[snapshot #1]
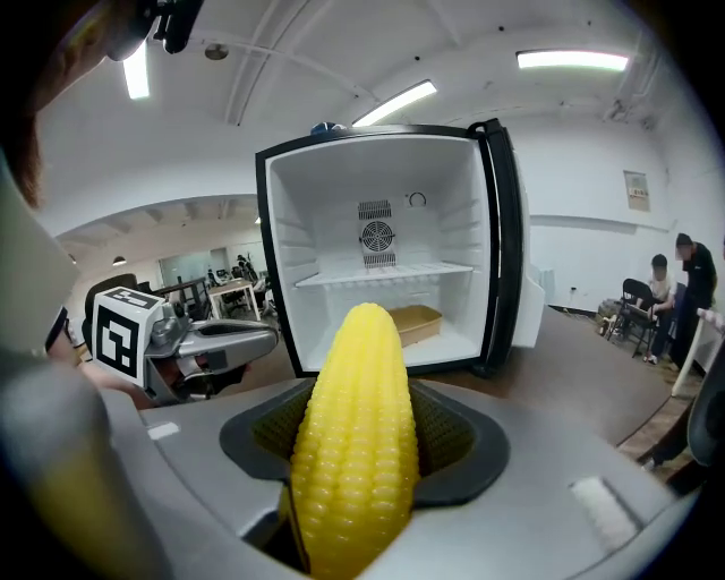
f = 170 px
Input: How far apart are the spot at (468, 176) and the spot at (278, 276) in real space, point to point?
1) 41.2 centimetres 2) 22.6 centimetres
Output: 1) 41.2 centimetres
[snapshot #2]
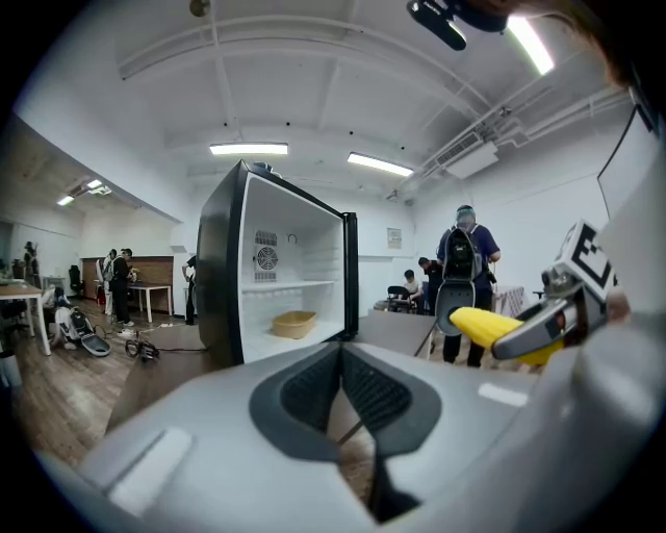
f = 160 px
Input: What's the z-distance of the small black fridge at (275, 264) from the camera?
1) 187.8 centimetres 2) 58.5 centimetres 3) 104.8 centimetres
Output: 2) 58.5 centimetres
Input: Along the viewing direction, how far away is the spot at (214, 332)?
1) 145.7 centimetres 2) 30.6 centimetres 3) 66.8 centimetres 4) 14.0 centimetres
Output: 2) 30.6 centimetres
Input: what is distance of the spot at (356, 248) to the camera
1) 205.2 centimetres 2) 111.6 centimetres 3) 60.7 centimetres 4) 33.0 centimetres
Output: 3) 60.7 centimetres
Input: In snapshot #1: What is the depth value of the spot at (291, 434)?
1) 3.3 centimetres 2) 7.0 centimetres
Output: 2) 7.0 centimetres
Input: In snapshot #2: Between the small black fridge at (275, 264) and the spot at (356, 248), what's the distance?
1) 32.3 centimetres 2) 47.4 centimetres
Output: 1) 32.3 centimetres
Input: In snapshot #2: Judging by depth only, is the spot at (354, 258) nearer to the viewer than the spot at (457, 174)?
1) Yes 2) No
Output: 1) Yes
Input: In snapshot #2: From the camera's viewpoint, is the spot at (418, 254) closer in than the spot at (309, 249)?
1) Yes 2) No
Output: 2) No
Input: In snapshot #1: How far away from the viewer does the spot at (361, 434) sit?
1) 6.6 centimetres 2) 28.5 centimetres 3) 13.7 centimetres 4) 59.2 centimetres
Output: 1) 6.6 centimetres
